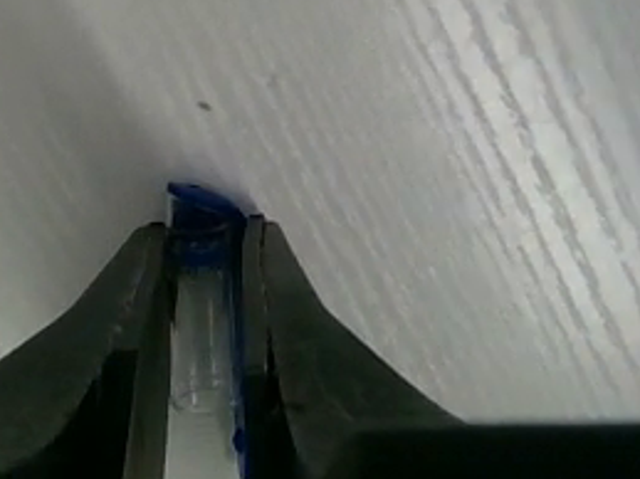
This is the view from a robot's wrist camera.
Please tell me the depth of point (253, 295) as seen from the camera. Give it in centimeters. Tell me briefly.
In this image, the depth of point (253, 295) is roughly 11.1cm.
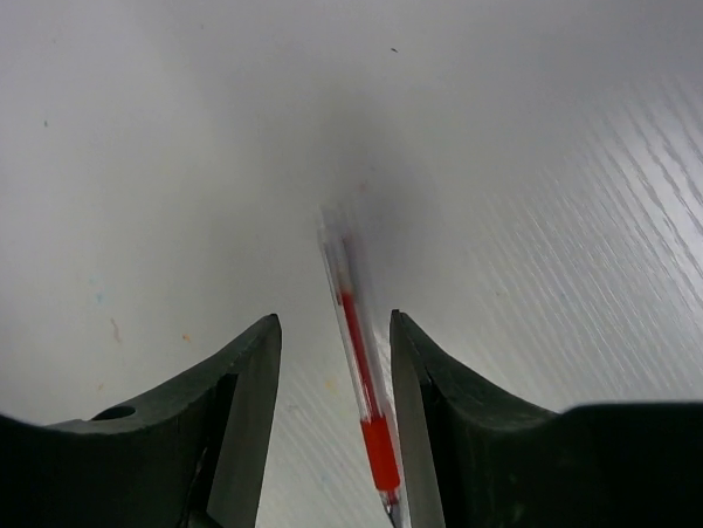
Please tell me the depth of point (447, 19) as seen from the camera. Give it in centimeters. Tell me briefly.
In this image, the depth of point (447, 19) is roughly 14.8cm.
